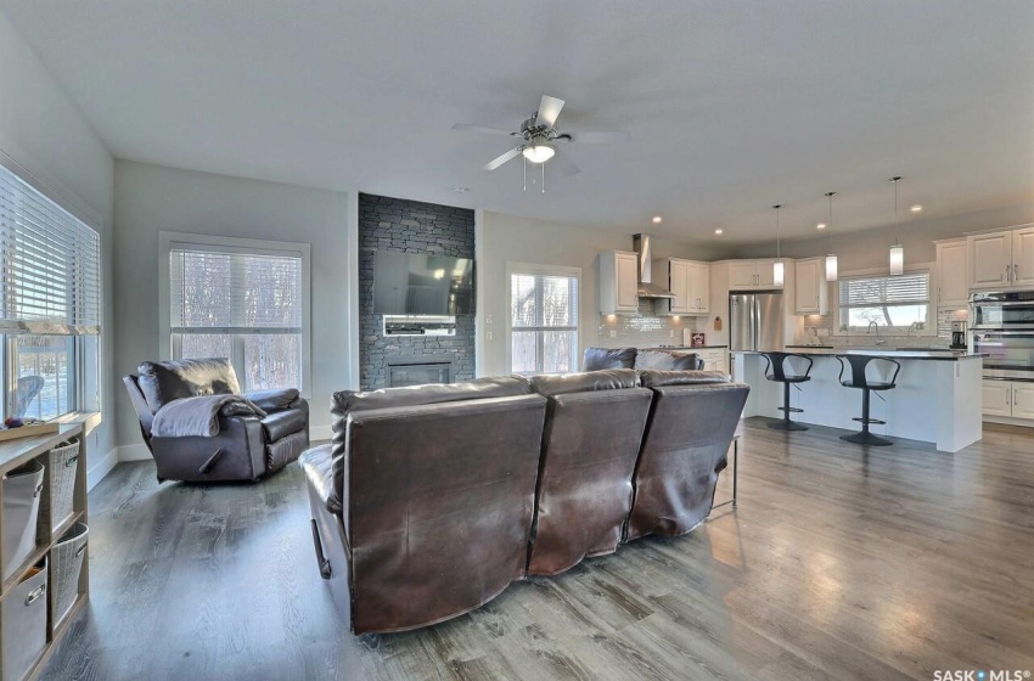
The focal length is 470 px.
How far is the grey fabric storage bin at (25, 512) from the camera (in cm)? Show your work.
Edge pixels: (34, 460), (5, 578)
Physical size ≈ 39.9 cm
Apparent size = √((34 − 5)² + (578 − 460)²) = 122 px
Distance from the camera = focal length × physical size / apparent size = 470 × 39.9 / 122 = 153.7 cm
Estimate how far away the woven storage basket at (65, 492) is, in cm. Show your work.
Edge pixels: (64, 443), (64, 523)
Physical size ≈ 31.8 cm
Apparent size = 523 − 443 = 80 px
Distance from the camera = focal length × physical size / apparent size = 470 × 31.8 / 80 = 186.8 cm
